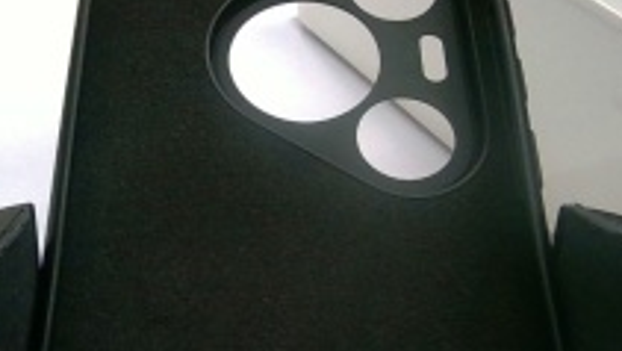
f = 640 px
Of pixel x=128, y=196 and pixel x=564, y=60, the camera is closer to pixel x=128, y=196.
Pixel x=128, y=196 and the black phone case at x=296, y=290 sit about 29 mm from each other.
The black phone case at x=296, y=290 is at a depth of 90 mm.
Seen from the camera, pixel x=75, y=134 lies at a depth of 96 mm.
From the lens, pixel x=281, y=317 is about 87 mm away.
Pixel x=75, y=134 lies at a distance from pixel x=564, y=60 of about 240 mm.
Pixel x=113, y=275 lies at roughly 87 mm from the camera.
